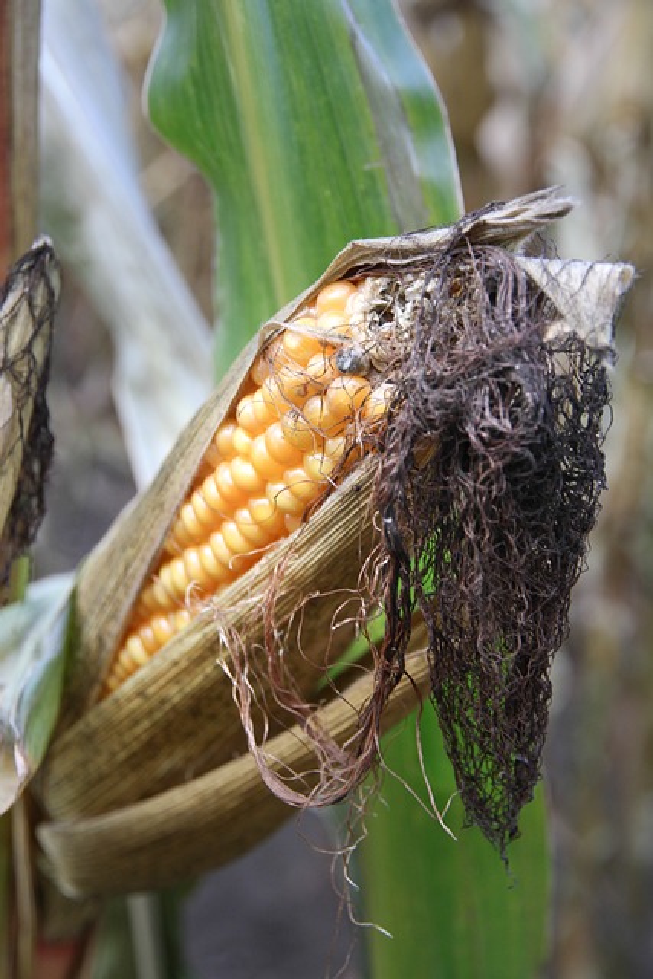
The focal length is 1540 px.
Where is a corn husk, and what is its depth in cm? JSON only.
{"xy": [185, 692], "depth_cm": 31.1}
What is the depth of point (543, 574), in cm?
26.1
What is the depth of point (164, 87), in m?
0.36
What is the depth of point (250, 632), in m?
0.29
